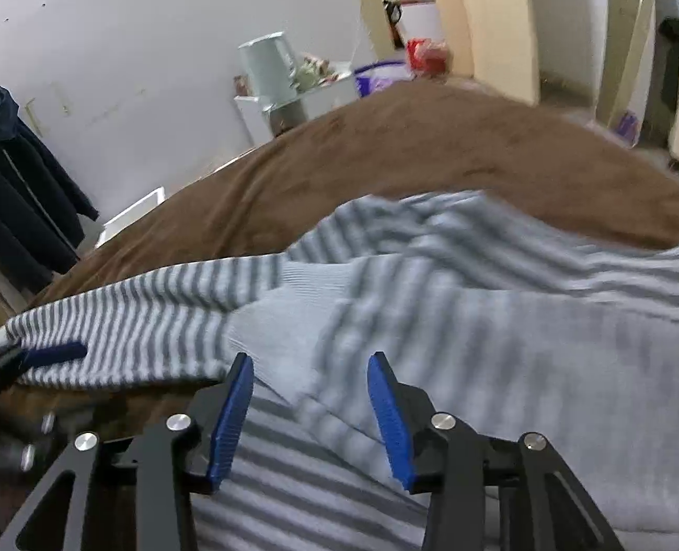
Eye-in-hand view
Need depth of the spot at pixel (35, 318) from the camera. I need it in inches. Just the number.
12.0
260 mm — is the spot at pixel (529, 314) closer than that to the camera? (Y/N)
Y
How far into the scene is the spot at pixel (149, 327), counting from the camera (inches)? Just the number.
10.7
